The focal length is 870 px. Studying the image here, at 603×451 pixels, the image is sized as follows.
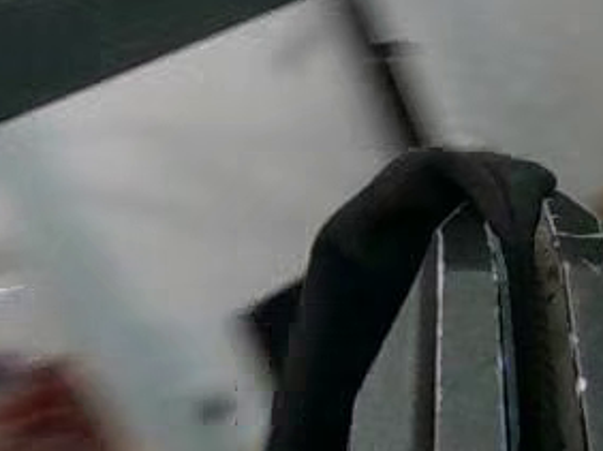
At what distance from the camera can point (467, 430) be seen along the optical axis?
71 millimetres

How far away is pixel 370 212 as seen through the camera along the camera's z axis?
119 millimetres

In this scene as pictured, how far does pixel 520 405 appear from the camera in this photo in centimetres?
8.0

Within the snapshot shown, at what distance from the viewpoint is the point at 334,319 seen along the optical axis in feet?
0.412

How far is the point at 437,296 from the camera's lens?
8.5cm

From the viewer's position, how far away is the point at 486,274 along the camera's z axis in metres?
0.087
